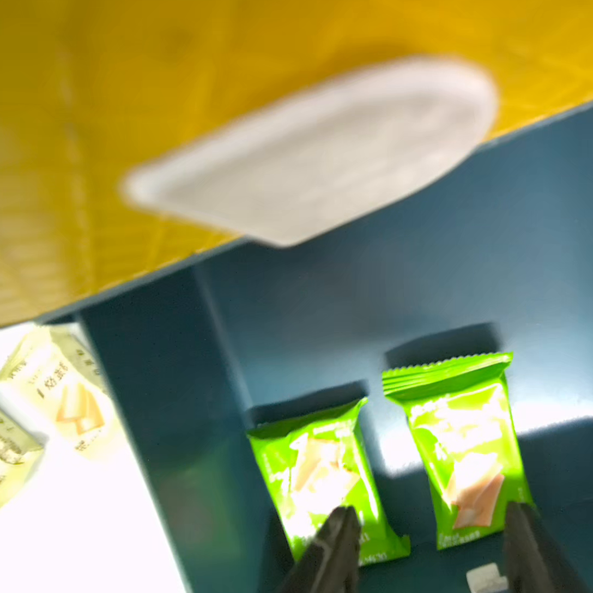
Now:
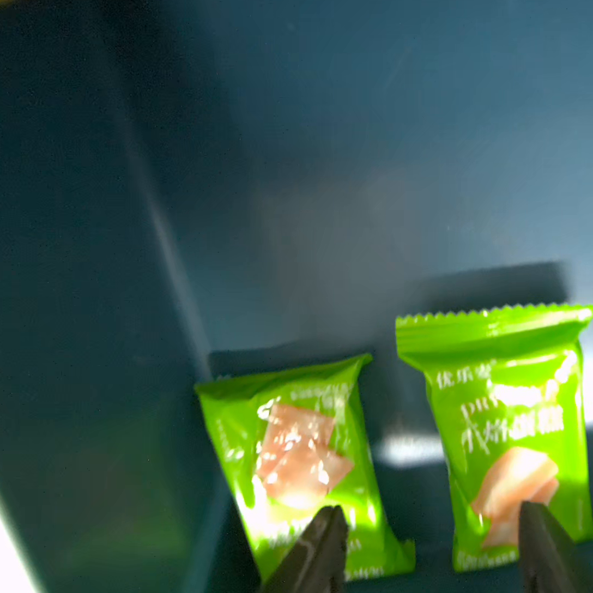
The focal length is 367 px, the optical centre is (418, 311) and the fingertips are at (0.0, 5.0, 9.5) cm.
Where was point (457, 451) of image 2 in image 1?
[431, 461]
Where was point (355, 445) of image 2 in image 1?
[360, 462]
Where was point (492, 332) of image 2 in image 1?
[446, 375]
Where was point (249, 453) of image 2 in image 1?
[286, 475]
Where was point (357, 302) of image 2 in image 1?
[351, 362]
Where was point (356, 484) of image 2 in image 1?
[362, 491]
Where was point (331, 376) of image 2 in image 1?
[340, 415]
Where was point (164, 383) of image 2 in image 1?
[226, 432]
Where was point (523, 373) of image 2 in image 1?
[469, 401]
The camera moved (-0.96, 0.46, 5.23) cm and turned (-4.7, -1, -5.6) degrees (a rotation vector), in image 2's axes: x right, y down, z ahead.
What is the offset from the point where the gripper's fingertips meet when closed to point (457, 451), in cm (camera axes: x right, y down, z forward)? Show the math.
Same point in image 1: (431, 461)
Lens distortion: small
With the camera's turn undone = (431, 461) rotated by (4.7, 1, 5.6) degrees = (424, 428)
Disparity in x = 424 − 457 = -33 px
Pixels from centre = 424 − 418 = 6 px
Depth = (focal length × move right − pixels from centre × move ahead) / disparity = (367 × (-0.96) − 6 × 5.23) / (-33) = (-352.32 − 31.38) / (-33) = -383.7 / (-33) = 11.6 cm
Right of the camera ≈ 1.2 cm
Down from the camera ≈ 4.2 cm
From the fingertips = (right, down, depth) − fingertips = (1.2, 4.2, 11.6) − (0.0, 5.0, 9.5) = (1.2, -0.8, 2.1) cm
Between the fingers? no
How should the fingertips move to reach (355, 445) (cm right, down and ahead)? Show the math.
Same point in image 1: (360, 462)
Lens distortion: small, but non-square pixels can throw off triangulation
Depth by eye ≈ 11.3 cm
Right of the camera ≈ -1.9 cm
Down from the camera ≈ 3.9 cm
From the fingertips = (right, down, depth) − fingertips = (-1.9, 3.9, 11.3) − (0.0, 5.0, 9.5) = (-1.9, -1.1, 1.8) cm
Between the fingers? no
